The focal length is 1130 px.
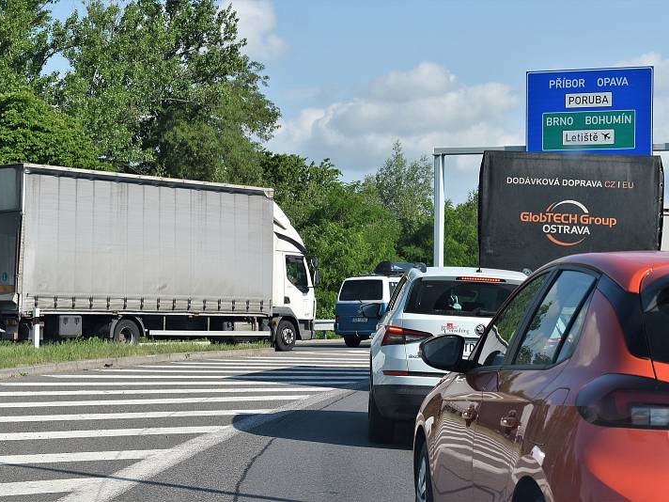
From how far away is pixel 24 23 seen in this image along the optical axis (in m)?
42.8

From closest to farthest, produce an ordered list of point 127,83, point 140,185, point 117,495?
1. point 117,495
2. point 140,185
3. point 127,83

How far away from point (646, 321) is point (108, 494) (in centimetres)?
507

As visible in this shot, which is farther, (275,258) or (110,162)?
(110,162)

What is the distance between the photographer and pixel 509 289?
424 inches

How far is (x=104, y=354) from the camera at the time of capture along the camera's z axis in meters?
20.7

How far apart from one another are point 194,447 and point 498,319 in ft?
17.7

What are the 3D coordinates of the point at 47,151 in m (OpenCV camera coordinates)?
(-9.42, -3.25, 36.88)

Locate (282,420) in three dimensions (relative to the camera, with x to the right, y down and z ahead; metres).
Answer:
(-0.57, 1.86, 12.34)

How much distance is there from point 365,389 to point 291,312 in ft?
41.0

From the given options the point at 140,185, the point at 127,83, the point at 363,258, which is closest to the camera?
the point at 140,185

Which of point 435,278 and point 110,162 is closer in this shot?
point 435,278

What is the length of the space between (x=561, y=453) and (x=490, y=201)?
41.0 feet

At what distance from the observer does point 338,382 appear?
18330 mm

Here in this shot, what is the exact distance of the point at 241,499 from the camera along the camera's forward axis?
24.3ft

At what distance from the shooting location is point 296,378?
18.7 metres

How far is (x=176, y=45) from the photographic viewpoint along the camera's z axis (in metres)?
56.2

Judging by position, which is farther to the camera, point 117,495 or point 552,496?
point 117,495

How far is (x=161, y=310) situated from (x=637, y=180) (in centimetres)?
1394

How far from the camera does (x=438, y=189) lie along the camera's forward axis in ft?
75.3

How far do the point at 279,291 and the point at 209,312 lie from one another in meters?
2.29

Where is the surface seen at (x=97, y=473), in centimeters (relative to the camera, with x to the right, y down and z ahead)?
(-178, 166, 841)

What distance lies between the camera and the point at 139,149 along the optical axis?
4686cm
